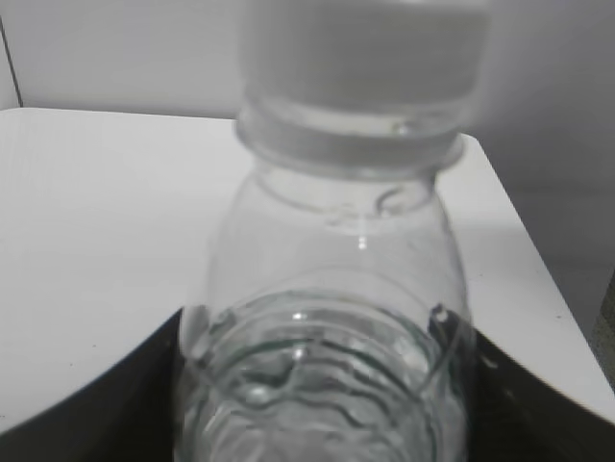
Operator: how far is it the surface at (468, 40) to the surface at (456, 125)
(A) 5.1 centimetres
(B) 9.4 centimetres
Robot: B
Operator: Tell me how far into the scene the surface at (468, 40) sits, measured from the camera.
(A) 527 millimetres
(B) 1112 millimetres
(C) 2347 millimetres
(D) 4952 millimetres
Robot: A
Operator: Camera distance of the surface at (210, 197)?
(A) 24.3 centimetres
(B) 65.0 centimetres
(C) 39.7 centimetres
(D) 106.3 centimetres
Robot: C
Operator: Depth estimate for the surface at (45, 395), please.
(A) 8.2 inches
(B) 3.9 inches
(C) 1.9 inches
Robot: A
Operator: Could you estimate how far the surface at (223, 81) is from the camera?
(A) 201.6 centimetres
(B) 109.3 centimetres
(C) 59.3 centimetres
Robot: C
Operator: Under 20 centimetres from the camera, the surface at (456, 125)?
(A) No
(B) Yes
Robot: A
